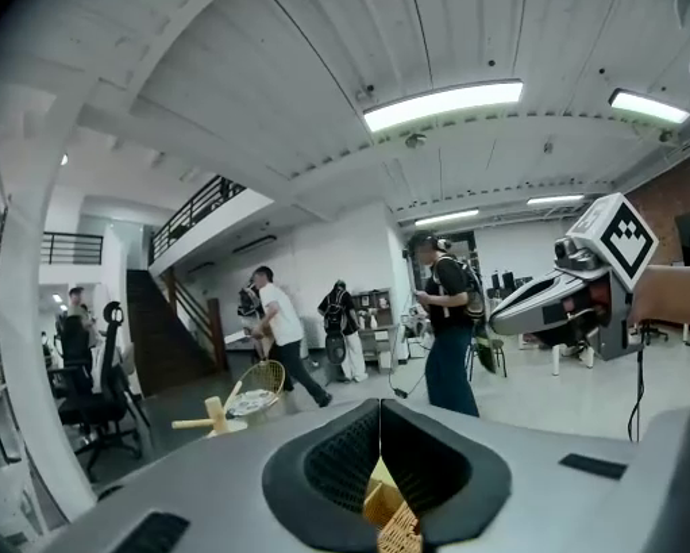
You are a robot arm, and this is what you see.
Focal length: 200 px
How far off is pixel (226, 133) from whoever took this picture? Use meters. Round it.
About 1.68 meters from the camera.
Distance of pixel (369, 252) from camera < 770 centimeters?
Yes.
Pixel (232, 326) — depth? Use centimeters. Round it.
Approximately 471 centimeters.
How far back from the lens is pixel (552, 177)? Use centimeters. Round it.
Pixel (552, 177) sits about 245 centimeters away.
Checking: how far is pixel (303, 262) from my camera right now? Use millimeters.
I'd say 3952 millimeters.
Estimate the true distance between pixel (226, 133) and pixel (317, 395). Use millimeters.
I get 2746 millimeters.
